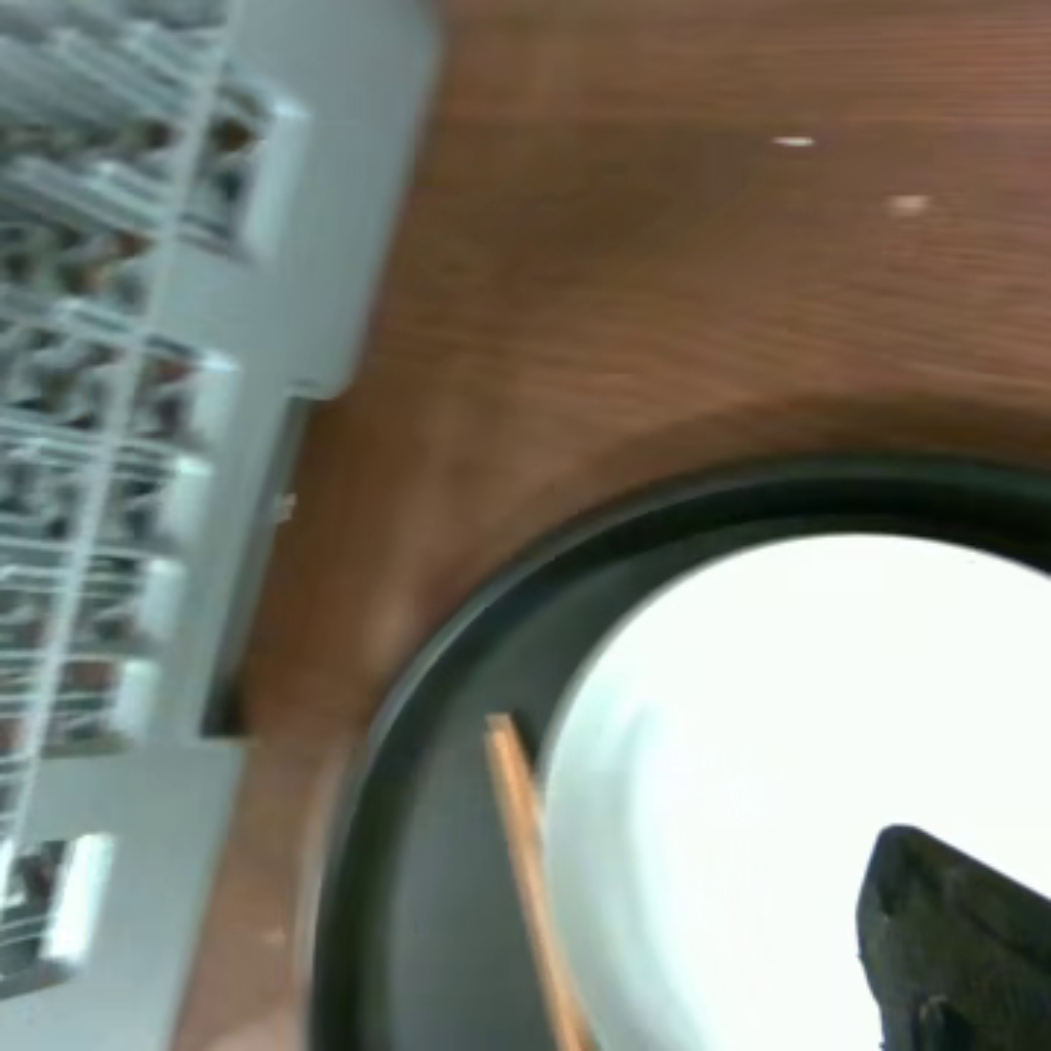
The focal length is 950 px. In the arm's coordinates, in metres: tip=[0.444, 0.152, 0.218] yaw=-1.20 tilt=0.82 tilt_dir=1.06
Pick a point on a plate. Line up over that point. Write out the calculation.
Plate: at (859, 684)
Where the gripper would land: (840, 752)
Error right in the image ≈ 0.007 m
Error up in the image ≈ 0.020 m
Image right, in the arm's axes = (cos(yaw), sin(yaw)) = (cos(-1.20), sin(-1.20)) = (0.362, -0.932)
Image up, in the arm's axes = (-sin(yaw), cos(yaw)) = (0.932, 0.362)
Move = error right × image right + error up × image up = 0.007 × (0.362, -0.932) + 0.020 × (0.932, 0.362) = (0.021, 0.001) m
Goal = tip + move = (0.444, 0.152) + (0.021, 0.001) = (0.465, 0.153) m
Distance to move = √(0.021² + 0.001²) = 0.021 m
Already lined up (within 0.02 m)? 0.021 ≥ 0.02, so no
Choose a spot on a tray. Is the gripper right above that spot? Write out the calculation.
Tray: at (424, 979)
Where the gripper would land: (840, 752)
Error right in the image ≈ -0.147 m
Error up in the image ≈ -0.086 m
Image right, in the arm's axes = (cos(yaw), sin(yaw)) = (cos(-1.20), sin(-1.20)) = (0.362, -0.932)
Image up, in the arm's axes = (-sin(yaw), cos(yaw)) = (0.932, 0.362)
Move = error right × image right + error up × image up = -0.147 × (0.362, -0.932) + (-0.086) × (0.932, 0.362) = (-0.133, 0.106) m
Goal = tip + move = (0.444, 0.152) + (-0.133, 0.106) = (0.311, 0.258) m
Distance to move = √((-0.133)² + 0.106²) = 0.170 m
Lined up (within 0.02 m)? 0.170 ≥ 0.02, so no
